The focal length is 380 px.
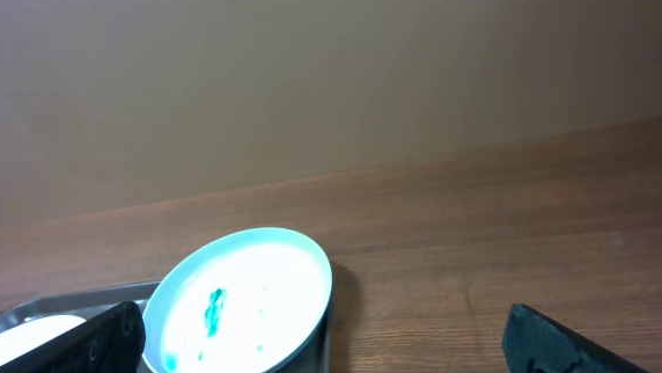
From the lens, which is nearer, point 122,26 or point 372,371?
point 372,371

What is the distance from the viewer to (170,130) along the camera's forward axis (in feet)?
2.02

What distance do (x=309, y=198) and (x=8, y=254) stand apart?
1.700 ft

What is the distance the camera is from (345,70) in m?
0.56

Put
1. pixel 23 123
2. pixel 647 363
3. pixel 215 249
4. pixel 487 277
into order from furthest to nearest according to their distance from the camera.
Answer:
pixel 23 123
pixel 215 249
pixel 487 277
pixel 647 363

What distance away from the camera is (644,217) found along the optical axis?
1.261 ft

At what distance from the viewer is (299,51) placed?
55.1 centimetres

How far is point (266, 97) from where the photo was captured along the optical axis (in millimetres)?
585

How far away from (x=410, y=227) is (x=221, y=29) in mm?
387

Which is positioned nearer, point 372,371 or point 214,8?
point 372,371

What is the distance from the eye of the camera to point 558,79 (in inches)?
21.84

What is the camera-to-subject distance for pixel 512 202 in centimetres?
45.5

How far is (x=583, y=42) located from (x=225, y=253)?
1.848 ft

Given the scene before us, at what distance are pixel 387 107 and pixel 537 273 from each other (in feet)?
1.08

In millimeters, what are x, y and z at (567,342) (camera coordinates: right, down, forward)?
(46, 30, 73)

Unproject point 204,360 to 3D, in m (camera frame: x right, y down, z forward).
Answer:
(-0.109, 0.150, 0.321)

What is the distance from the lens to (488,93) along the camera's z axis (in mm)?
569

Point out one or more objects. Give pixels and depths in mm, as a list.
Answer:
- blue plate [241,306]: 363 mm
